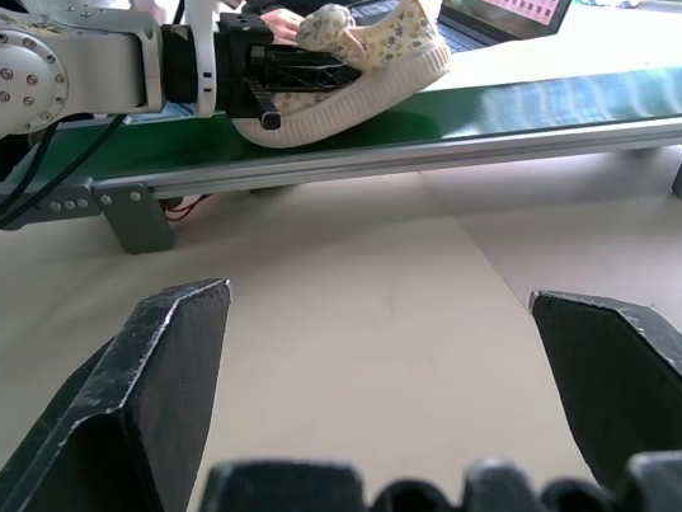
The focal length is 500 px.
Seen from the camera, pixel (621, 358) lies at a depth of 2.8 inches.
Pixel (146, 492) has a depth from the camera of 2.4 inches.
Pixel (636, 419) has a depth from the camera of 2.7 inches.
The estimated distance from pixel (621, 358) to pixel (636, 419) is 0.3 inches.
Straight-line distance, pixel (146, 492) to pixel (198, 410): 0.7 inches.
